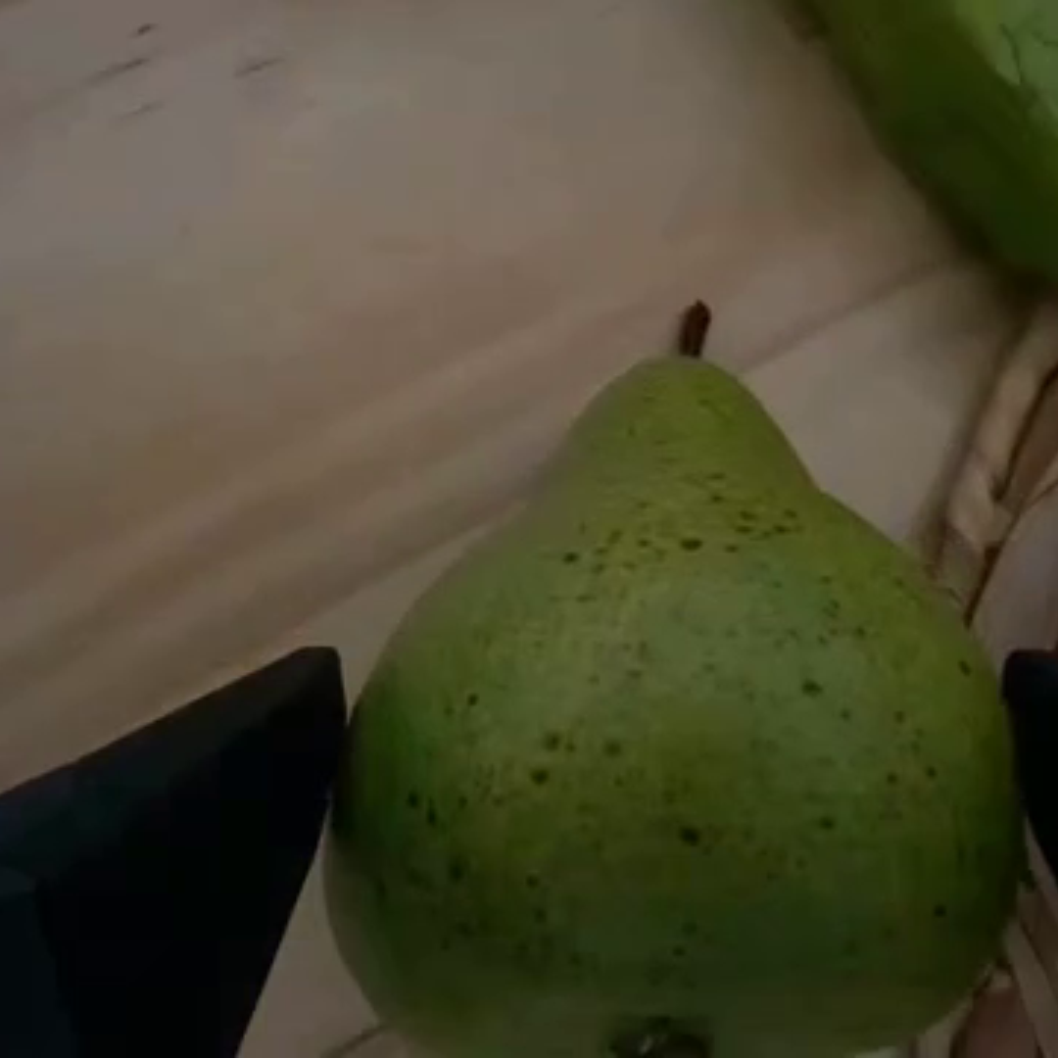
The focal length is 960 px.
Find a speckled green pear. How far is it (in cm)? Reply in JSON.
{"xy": [680, 745], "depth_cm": 7.7}
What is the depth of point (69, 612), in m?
0.14
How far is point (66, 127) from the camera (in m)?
0.15
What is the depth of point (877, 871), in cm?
7.7
